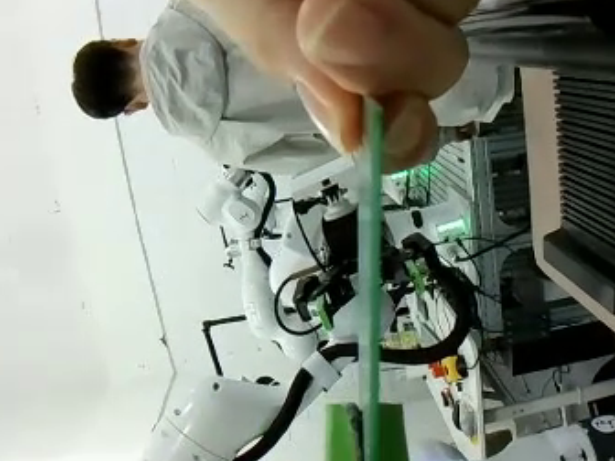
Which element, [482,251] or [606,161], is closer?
[606,161]

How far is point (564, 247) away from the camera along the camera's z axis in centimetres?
67.8

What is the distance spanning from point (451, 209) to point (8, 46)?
14.380 ft

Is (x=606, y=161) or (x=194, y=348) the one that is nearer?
(x=606, y=161)

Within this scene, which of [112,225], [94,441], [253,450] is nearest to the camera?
[253,450]

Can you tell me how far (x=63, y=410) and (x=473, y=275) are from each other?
4560mm

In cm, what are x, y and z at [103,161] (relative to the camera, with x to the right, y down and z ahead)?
(-169.3, -57.4, 528.7)

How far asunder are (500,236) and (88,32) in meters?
4.290

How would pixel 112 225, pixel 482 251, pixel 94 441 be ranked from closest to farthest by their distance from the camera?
pixel 482 251
pixel 94 441
pixel 112 225

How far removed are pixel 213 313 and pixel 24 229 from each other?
1.813m

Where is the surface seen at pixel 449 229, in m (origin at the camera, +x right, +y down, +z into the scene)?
(0.402, -0.004, 1.845)

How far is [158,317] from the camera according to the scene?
568.4 cm

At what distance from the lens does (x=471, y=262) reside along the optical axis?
1816mm

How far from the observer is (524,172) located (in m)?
1.778

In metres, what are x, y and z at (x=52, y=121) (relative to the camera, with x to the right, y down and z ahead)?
(-2.101, -0.902, 5.113)

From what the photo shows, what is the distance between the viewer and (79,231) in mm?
5372

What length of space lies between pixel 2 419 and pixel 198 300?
2050mm

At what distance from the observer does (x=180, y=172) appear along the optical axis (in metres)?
5.438

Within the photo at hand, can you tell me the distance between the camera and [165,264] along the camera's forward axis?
18.370 feet

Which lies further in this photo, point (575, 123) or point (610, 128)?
point (575, 123)

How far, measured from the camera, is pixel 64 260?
5395mm

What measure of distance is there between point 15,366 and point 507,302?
15.853 ft

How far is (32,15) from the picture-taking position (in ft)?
16.003
